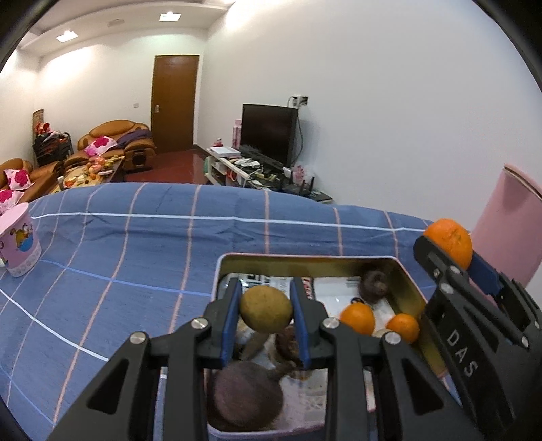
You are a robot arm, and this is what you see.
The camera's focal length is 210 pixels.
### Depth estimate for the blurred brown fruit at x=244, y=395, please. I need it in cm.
8.5 centimeters

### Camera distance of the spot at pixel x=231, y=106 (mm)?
2332 millimeters

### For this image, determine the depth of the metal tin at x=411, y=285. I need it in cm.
17.5 centimeters

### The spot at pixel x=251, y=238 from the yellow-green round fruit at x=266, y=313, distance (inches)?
5.7 inches

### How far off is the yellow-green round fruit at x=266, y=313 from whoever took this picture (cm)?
9.5 centimeters

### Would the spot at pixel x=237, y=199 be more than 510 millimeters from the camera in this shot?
no

